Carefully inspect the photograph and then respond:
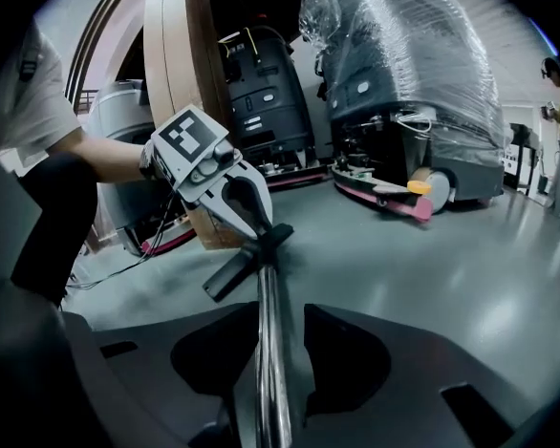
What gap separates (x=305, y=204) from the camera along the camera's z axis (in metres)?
0.58

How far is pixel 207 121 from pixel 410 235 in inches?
17.77

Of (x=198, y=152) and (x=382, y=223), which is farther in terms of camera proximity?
(x=382, y=223)

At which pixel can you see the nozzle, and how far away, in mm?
(246, 258), 288 mm

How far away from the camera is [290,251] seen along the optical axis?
0.33 meters

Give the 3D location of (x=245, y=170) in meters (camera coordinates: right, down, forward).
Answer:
(-0.053, -0.081, 0.210)

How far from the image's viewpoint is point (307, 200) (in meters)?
0.62

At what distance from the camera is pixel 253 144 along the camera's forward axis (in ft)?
2.65

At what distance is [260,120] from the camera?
727 millimetres

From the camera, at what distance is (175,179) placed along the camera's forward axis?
0.455ft

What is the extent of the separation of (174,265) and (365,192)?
2.111 ft

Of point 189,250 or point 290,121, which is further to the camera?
point 290,121

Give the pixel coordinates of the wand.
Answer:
(267, 272)

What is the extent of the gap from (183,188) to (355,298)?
286 millimetres

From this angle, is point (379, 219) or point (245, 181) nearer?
point (245, 181)

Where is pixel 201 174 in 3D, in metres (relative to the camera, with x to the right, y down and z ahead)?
(-0.100, -0.064, 0.167)

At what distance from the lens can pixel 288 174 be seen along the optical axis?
0.79 meters

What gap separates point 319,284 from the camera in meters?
0.23

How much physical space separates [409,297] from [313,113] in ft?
5.19

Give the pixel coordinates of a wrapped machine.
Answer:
(405, 73)
